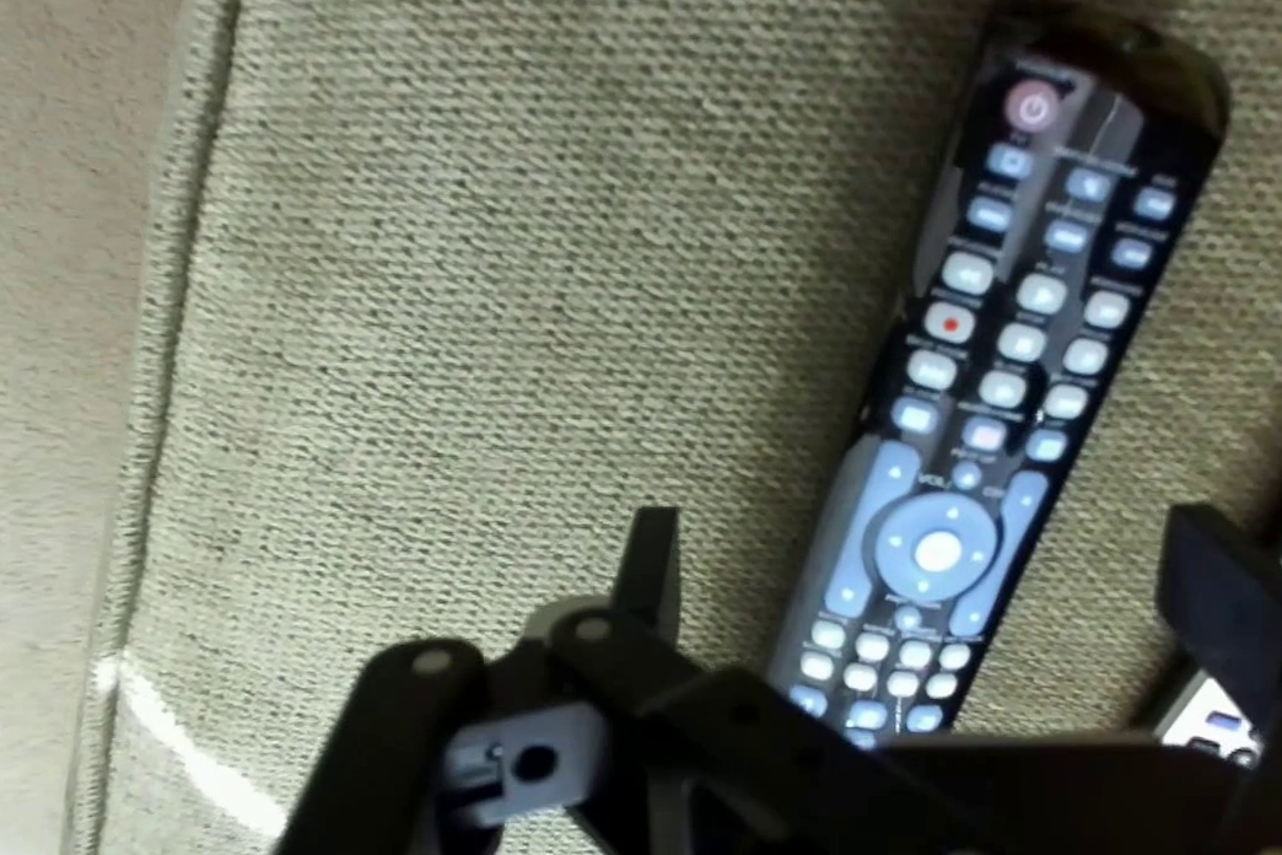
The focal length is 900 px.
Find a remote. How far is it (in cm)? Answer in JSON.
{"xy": [1097, 101], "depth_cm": 15.2}
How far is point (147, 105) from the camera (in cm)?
17.4
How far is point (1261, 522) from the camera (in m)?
0.21
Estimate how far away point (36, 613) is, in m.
0.23
